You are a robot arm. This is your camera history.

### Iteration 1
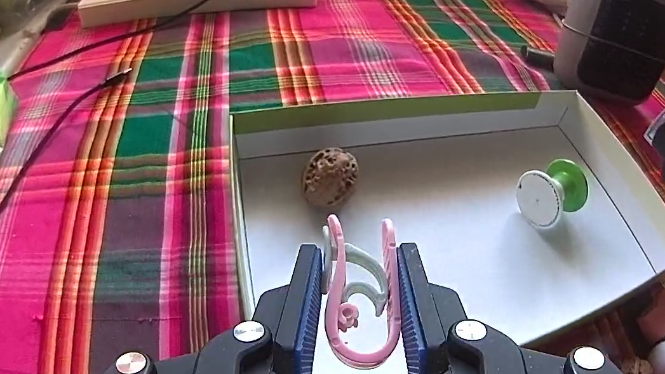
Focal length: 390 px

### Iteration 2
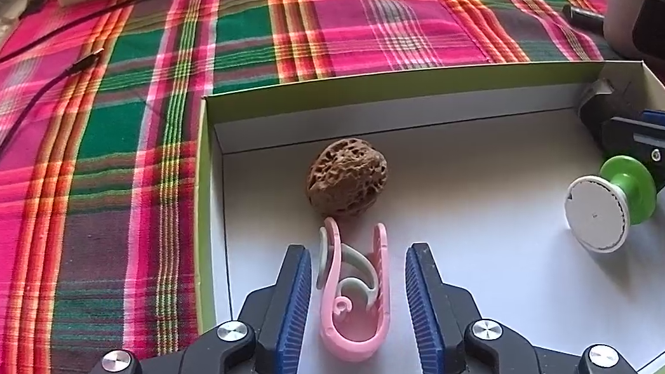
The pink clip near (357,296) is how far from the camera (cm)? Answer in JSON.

{"answer_cm": 11.9}

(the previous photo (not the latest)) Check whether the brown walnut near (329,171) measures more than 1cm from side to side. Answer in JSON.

{"answer": true}

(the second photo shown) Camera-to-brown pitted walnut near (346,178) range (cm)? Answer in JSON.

{"answer_cm": 13.3}

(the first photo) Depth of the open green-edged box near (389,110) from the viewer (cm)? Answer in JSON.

{"answer_cm": 22.4}

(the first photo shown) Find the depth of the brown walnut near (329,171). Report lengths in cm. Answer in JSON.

{"answer_cm": 18.6}

